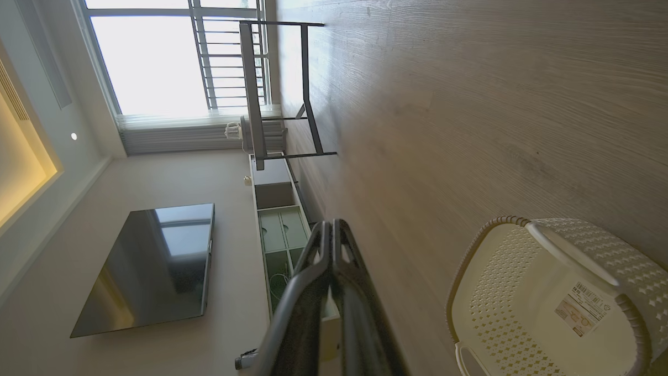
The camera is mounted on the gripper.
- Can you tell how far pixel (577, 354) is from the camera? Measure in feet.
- 1.4 ft.
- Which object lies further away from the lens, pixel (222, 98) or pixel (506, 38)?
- Pixel (222, 98).
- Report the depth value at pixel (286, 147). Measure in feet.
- 11.4 ft.
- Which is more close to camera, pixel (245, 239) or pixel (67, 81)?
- Pixel (245, 239).
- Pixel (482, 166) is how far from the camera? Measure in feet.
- 1.9 ft.
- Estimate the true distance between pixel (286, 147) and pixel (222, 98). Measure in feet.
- 3.7 ft.
